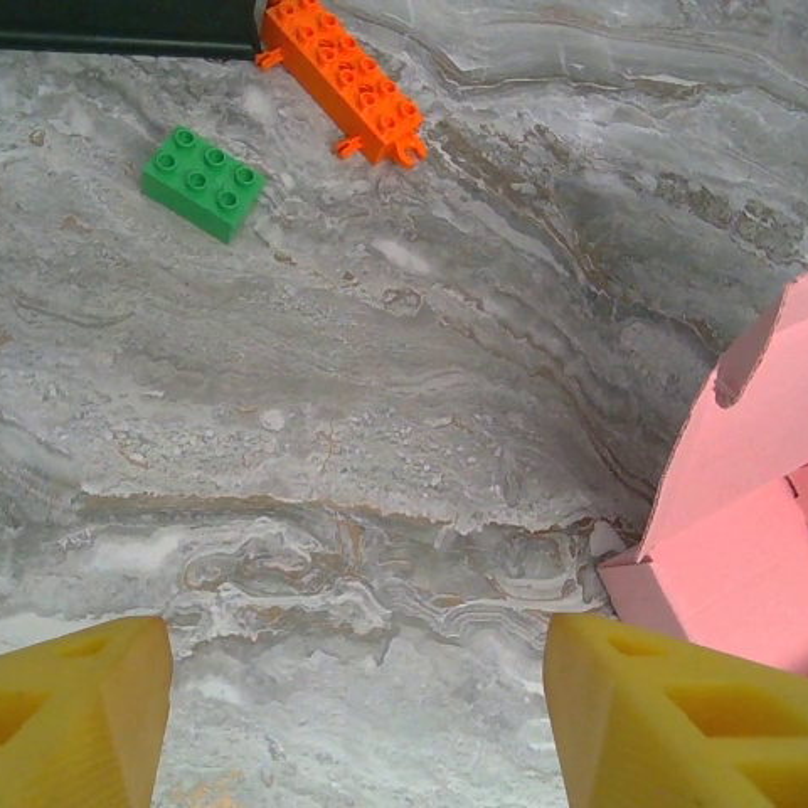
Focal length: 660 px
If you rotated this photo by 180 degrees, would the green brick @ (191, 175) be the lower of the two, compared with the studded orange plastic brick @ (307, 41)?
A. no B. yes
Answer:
A. no
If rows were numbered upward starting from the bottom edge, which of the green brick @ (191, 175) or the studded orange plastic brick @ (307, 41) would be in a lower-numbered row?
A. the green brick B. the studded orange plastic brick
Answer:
A. the green brick
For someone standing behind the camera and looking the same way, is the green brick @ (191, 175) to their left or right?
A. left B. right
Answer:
A. left
